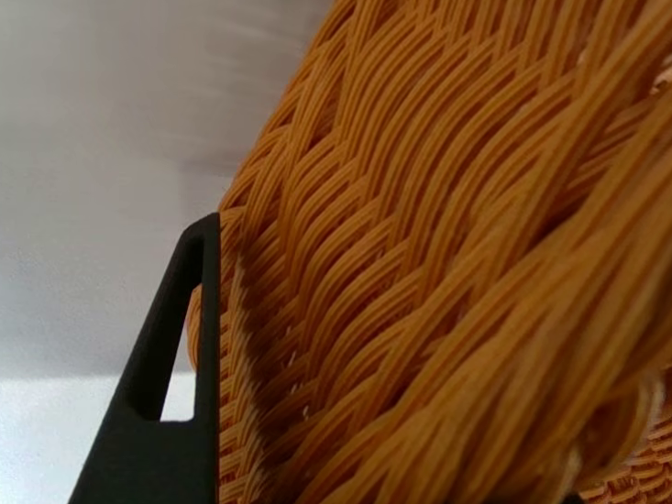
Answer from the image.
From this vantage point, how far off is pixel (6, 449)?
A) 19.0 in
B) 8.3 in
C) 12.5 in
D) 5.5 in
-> B) 8.3 in
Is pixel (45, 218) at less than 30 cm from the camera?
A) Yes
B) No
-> A) Yes
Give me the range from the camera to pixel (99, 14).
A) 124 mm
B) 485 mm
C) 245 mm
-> A) 124 mm
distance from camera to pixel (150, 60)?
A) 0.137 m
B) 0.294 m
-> A) 0.137 m
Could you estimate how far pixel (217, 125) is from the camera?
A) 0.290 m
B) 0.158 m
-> B) 0.158 m
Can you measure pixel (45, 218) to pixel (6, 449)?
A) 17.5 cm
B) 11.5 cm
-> B) 11.5 cm
